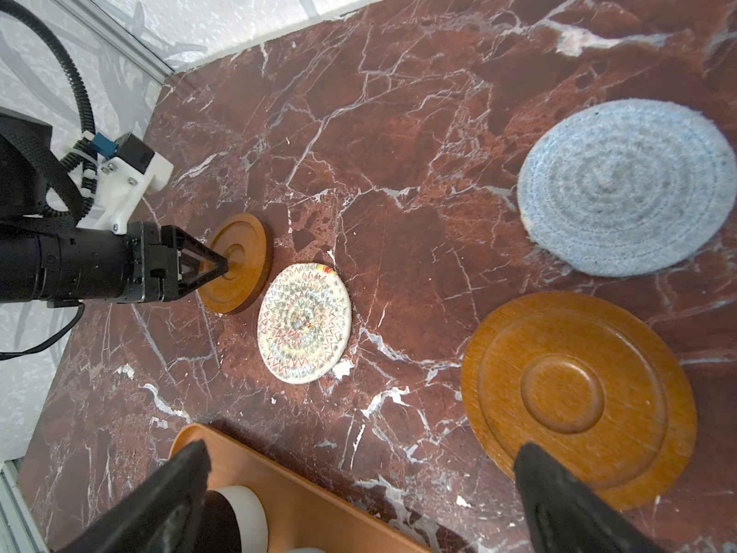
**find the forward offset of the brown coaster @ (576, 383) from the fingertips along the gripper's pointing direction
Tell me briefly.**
Roughly 71 mm ahead of the tips.

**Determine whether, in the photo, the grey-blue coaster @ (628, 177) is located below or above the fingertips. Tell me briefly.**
The grey-blue coaster @ (628, 177) appears above the fingertips in the photo.

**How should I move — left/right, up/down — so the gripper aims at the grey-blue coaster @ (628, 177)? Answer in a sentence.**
Move 167 mm right and 54 mm up.

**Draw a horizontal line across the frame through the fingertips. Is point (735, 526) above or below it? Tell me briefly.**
Point (735, 526) appears below the fingertips in the frame.

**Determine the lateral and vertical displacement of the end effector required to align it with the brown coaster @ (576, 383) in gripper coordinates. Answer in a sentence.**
The gripper should go 127 mm right and 43 mm down.

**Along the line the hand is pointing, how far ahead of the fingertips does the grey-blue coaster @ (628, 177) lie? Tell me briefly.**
132 mm along the approach axis.

